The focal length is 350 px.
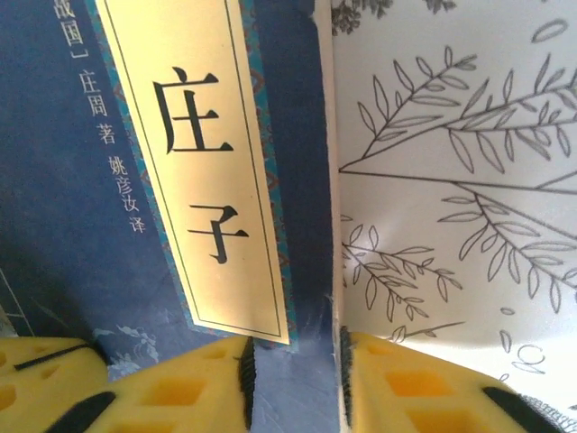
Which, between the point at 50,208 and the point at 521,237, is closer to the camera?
the point at 521,237

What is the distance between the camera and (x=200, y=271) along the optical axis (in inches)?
4.09

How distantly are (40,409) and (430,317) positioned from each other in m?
0.11

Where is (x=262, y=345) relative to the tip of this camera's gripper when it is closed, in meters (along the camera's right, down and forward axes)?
(-0.010, 0.004, 0.015)

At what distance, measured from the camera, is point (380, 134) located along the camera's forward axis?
75 millimetres

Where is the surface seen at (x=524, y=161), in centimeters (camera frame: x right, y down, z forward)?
(4.6, -1.1, 6.9)

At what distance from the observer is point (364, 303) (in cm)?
9.4

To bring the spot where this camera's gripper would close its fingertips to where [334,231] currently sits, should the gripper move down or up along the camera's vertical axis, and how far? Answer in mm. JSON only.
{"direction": "up", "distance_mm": 32}

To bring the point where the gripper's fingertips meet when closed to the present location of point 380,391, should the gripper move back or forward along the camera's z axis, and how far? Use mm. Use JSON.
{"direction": "back", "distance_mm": 30}

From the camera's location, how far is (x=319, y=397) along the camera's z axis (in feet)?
0.36

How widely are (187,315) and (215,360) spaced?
0.04 meters

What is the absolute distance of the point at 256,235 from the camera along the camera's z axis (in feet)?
0.30

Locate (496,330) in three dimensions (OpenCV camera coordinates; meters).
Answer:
(0.050, 0.028, 0.085)

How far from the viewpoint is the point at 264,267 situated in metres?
0.10

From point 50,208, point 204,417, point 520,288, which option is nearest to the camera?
point 204,417

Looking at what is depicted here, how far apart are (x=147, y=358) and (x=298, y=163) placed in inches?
3.89

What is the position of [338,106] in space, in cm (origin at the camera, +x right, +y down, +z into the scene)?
(1.0, -2.3, 7.5)

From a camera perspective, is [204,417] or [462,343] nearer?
[204,417]

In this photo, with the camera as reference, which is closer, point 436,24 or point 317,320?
point 436,24

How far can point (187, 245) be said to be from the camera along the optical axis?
0.333 ft

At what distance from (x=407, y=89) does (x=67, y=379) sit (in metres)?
0.13

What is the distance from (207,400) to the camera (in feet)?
0.20

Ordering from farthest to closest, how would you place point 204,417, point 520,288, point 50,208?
point 50,208 > point 520,288 > point 204,417

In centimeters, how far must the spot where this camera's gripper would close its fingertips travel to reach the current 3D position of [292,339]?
1.0

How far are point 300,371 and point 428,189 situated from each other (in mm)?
67

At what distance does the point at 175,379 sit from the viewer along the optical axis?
0.07 metres
